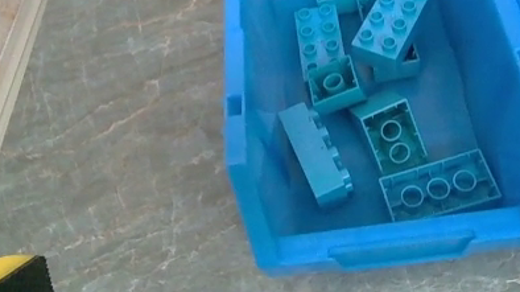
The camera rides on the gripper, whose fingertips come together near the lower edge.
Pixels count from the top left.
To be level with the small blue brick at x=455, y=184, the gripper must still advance 18.0 centimeters.
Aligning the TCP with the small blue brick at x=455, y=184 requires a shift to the right.
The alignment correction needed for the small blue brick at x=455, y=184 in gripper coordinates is 9.1 centimeters to the right and 10.9 centimeters down.
